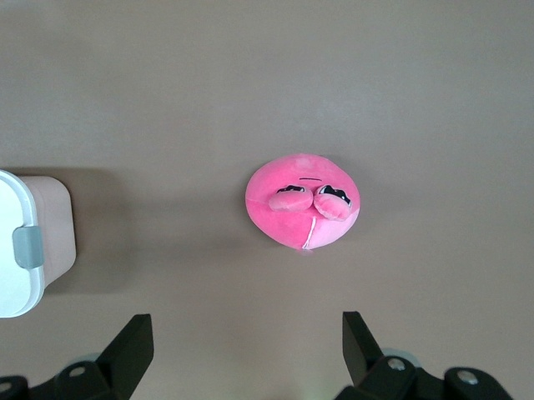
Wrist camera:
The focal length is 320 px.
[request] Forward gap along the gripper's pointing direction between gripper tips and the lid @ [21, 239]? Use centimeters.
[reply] ~25.3 cm
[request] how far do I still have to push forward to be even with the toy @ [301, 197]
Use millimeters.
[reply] ~279 mm
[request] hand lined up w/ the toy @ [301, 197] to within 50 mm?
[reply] no
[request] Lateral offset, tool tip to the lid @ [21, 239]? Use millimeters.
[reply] 308 mm to the left
